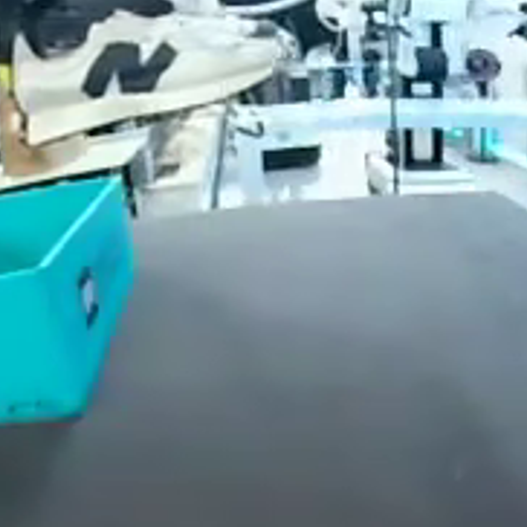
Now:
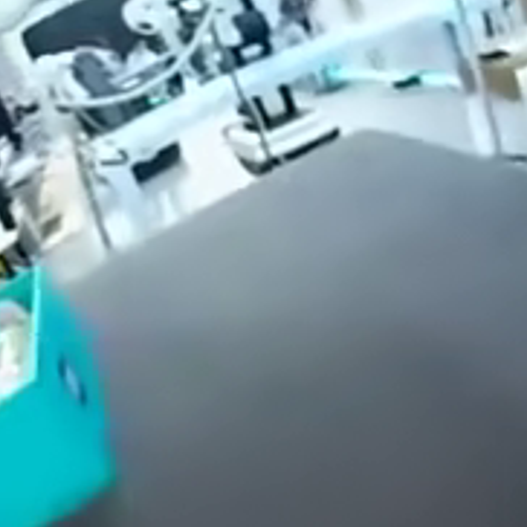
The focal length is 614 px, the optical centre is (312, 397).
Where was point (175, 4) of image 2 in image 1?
[367, 11]
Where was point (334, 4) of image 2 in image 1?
[516, 78]
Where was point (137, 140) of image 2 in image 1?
[280, 122]
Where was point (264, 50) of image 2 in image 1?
[434, 92]
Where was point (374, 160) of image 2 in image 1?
[497, 222]
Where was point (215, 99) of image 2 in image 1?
[369, 115]
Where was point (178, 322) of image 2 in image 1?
[226, 289]
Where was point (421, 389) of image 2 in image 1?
[436, 454]
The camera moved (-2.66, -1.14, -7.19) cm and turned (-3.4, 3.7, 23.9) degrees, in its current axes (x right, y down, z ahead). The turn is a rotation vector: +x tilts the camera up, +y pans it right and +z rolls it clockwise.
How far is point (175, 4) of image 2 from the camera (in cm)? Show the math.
In image 1: (367, 11)
Lens distortion: too large to triangulate
Depth ≈ 224.9 cm
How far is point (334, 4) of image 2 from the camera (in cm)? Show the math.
In image 1: (516, 78)
Lens distortion: too large to triangulate
Depth ≈ 462.6 cm
